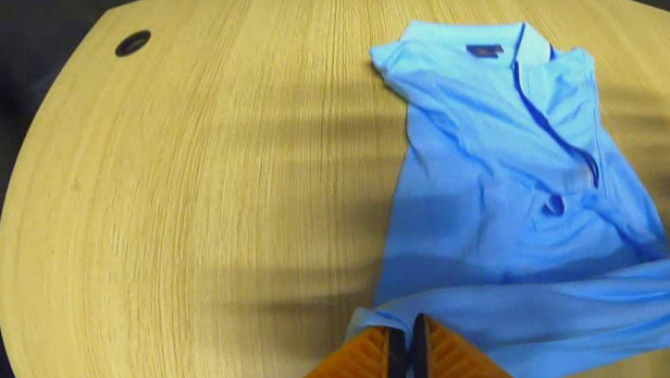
1. Depth-wise, which is further back, the spot at (187,263) or the spot at (327,348)?
the spot at (187,263)
2. The spot at (187,263) is how far from the spot at (384,146)?
203 mm
3. ok so the spot at (262,321) and the spot at (409,45), which one is further away from the camera in this shot
the spot at (409,45)
4. Please determine how far apart the spot at (253,57) and the spot at (262,321) are.
319 mm
5. How far off is the spot at (253,57) from whoever took this picture?
379 mm
6. Find the distance between the spot at (198,50) and the camera.
399 mm
7. What depth would a depth sensor at the camera report for the spot at (384,146)?
292 mm
